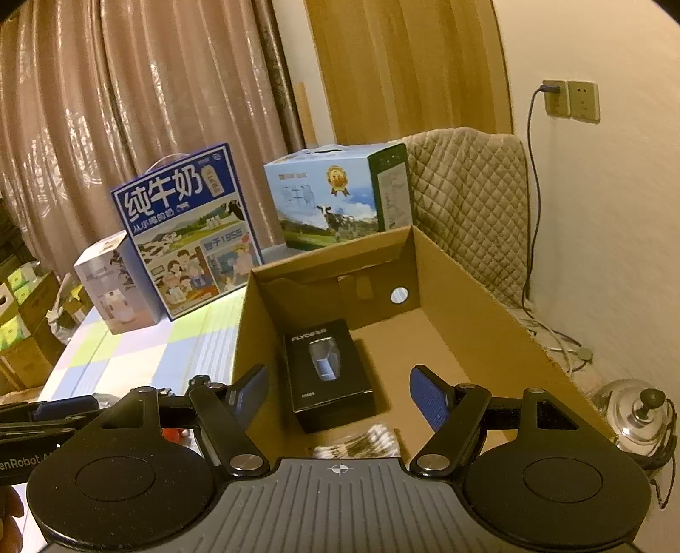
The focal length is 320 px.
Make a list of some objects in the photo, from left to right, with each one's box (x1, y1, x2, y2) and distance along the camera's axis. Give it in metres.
- white pink box: [74, 231, 164, 334]; 0.488 m
- blue milk carton box: [112, 144, 262, 319]; 0.507 m
- open cardboard box: [234, 227, 612, 462]; 0.442 m
- brown curtain: [252, 0, 306, 153]; 1.186 m
- blue milk carton box: [265, 143, 413, 250]; 0.566 m
- black shaver box: [285, 319, 375, 433]; 0.307 m
- clear plastic packet: [311, 423, 400, 459]; 0.260 m
- quilted beige chair: [402, 127, 528, 307]; 0.700 m
- wall socket: [543, 80, 571, 117]; 0.506 m

